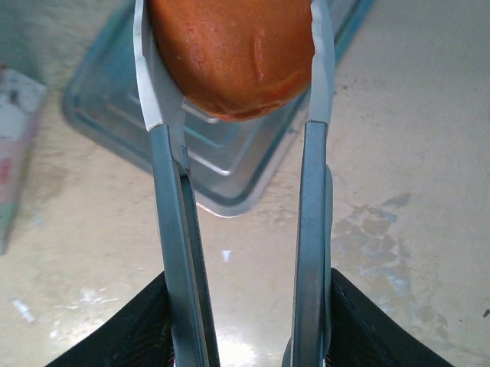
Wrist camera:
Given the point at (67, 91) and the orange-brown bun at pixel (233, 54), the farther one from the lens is the point at (67, 91).
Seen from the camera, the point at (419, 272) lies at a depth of 32.4 cm.
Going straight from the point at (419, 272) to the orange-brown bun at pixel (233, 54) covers 32.2 cm.
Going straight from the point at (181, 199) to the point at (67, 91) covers 34.8 cm.
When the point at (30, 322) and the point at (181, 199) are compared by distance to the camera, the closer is the point at (181, 199).
